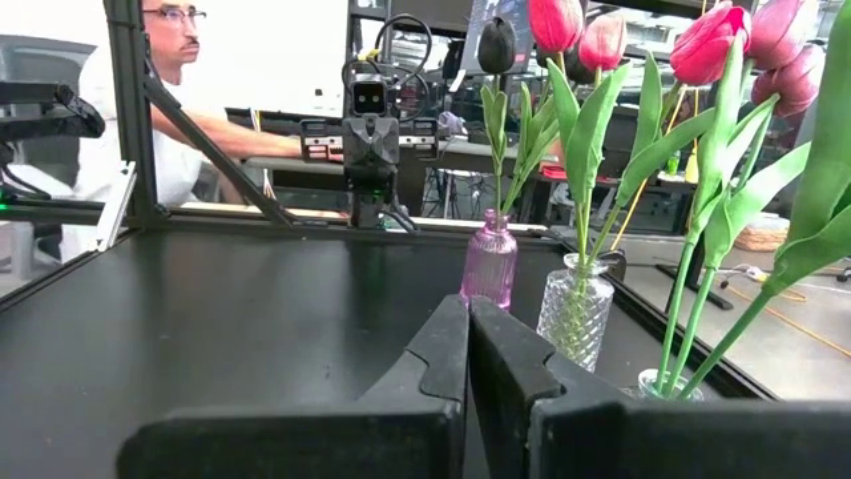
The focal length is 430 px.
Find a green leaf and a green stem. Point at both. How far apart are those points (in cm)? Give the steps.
Green leaf: pixel (583, 152), depth ≈ 30.4 cm
Green stem: pixel (705, 370), depth ≈ 25.1 cm
Difference across the image ≈ 14.8 cm
Depth difference = 30.4 - 25.1 = 5.3 cm
Total distance = sqrt(difference across the image^2 + depth difference^2) = sqrt(14.8^2 + 5.3^2) = 15.7 cm
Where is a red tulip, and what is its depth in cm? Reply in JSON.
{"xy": [701, 45], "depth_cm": 24.7}
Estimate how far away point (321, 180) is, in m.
1.064
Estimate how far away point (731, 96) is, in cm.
23.8
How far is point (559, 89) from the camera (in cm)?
28.6
